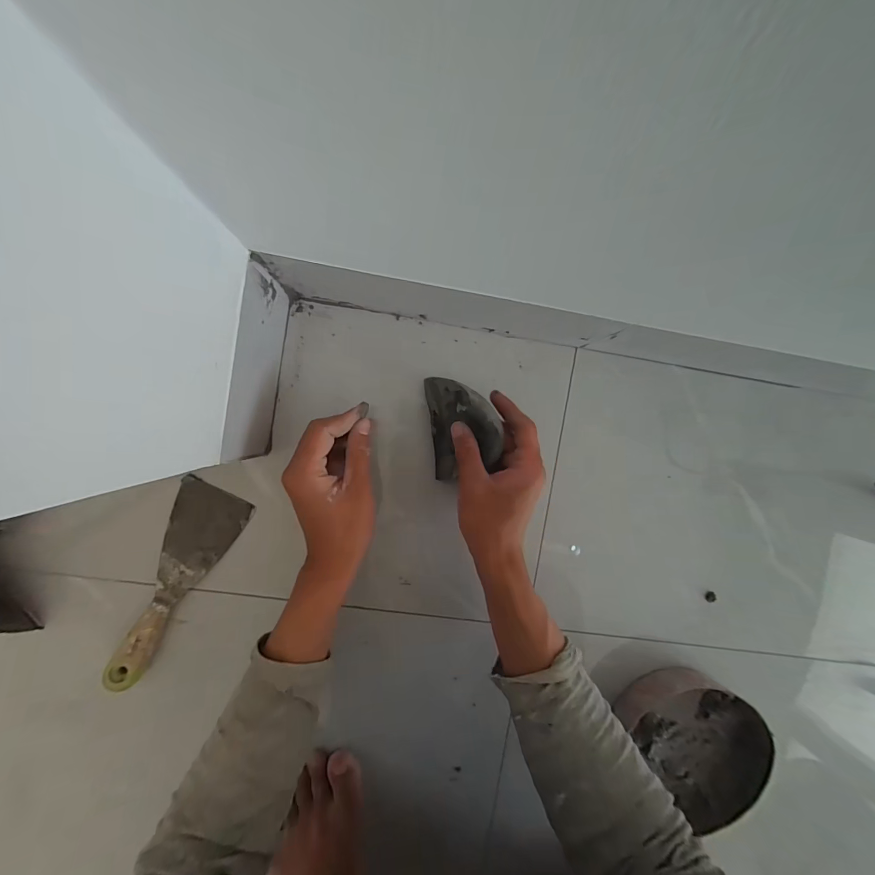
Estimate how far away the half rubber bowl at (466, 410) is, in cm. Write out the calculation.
Edges: (448, 378), (448, 481)
Physical span across the line of sight: about 10.0 cm
Span in pixels = 481 - 378 = 103 px
Focal length: about 370 px
Distance from the camera = focal length * physical span / span in pixels = 370 * 10.0 / 103 = 35.9 cm
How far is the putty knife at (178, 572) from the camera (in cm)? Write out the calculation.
Edges: (203, 479), (117, 691)
Physical span across the line of sight: about 21.9 cm
Span in pixels = sqrt((203 - 117)^2 + (691 - 479)^2) = 229 px
Distance from the camera = focal length * physical span / span in pixels = 370 * 21.9 / 229 = 35.4 cm
